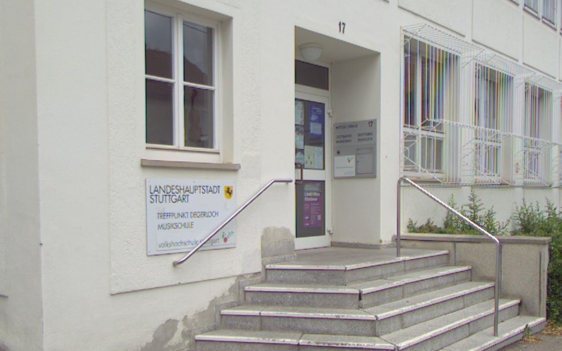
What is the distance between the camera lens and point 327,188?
8395mm

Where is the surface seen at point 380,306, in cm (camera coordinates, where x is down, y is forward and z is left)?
(123, 560, -98)

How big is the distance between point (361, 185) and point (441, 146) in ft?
8.09

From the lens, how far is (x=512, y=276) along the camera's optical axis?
7262 mm

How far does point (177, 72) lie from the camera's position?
5657 mm

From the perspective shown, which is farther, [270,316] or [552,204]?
[552,204]

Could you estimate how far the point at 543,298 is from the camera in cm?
734

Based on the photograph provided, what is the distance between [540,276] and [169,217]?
482 cm

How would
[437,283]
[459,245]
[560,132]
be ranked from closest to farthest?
[437,283] → [459,245] → [560,132]

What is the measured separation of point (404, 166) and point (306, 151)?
167 centimetres

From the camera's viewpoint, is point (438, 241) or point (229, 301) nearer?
point (229, 301)

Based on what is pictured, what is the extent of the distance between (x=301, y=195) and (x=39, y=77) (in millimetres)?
4532

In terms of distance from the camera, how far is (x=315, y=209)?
839 centimetres

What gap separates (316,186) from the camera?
8400 millimetres

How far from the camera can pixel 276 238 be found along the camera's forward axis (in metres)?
6.28

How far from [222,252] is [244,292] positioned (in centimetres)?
50

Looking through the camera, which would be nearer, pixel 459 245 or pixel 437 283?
pixel 437 283

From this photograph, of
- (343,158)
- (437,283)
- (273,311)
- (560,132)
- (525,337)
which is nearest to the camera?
(273,311)

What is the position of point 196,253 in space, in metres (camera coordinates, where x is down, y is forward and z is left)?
(0.73, 5.44, 0.82)

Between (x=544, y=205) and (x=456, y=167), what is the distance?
5.90m

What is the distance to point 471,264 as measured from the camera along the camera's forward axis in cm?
755

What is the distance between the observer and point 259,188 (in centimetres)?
615

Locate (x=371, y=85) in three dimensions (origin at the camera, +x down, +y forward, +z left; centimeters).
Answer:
(-116, 794, -121)
